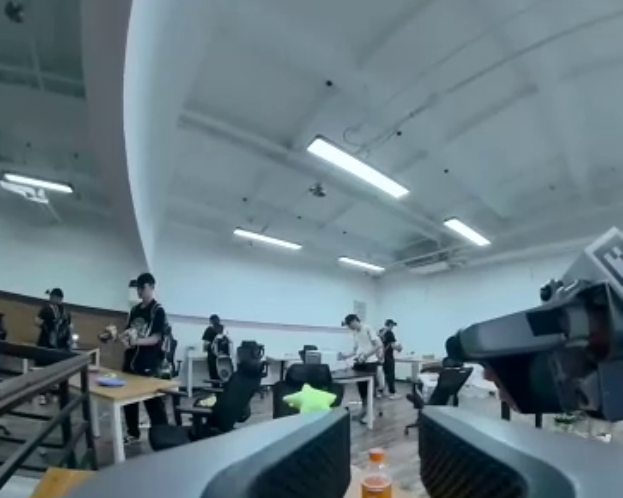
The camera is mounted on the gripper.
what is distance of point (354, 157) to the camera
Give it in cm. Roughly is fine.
235 cm
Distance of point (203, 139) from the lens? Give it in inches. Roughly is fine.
130 in
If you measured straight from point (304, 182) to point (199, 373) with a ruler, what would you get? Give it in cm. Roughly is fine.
391 cm
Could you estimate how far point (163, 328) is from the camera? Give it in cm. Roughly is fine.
252 cm
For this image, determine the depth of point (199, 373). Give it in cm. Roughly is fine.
463 cm
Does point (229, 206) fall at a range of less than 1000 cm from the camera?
yes
